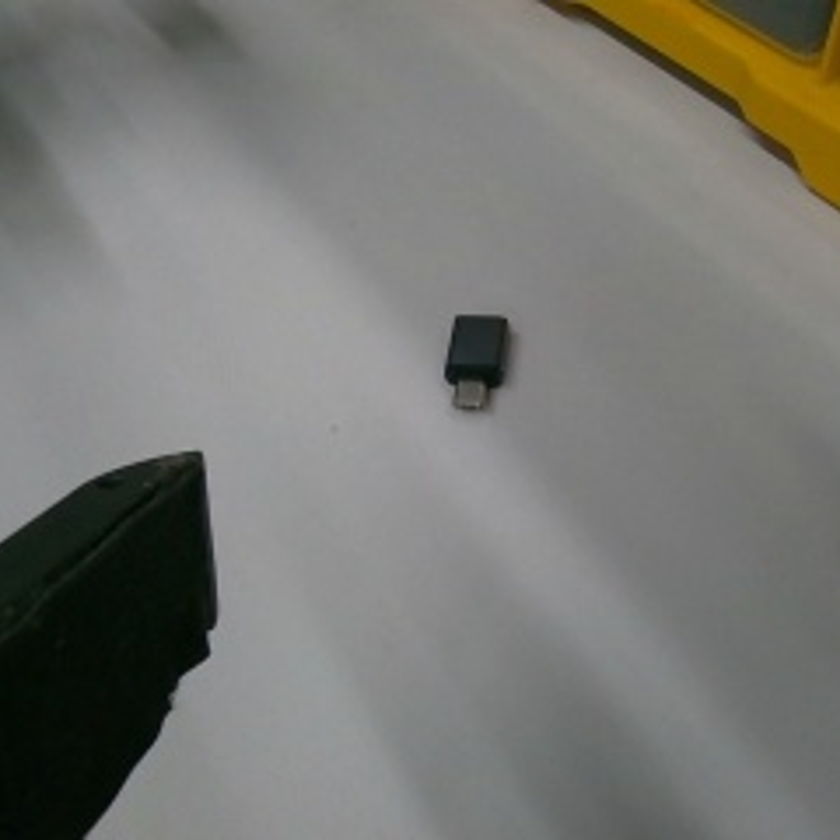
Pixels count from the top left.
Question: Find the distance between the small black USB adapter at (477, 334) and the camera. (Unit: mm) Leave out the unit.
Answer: 199

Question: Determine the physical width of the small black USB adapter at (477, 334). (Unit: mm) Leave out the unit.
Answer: 15

